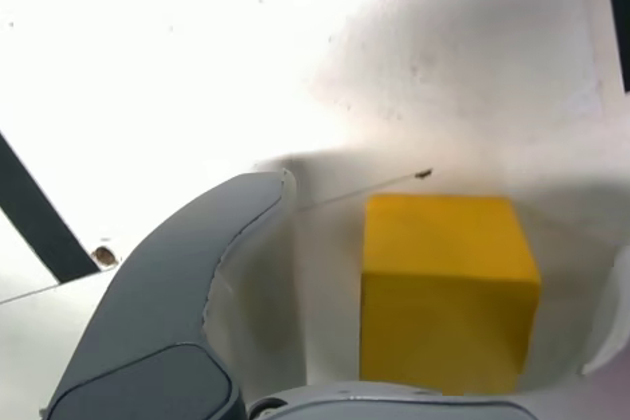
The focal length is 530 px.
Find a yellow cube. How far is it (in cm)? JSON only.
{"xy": [451, 277], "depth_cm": 11.3}
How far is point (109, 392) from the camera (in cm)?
7.0
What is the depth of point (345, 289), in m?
0.17
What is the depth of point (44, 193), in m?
0.17
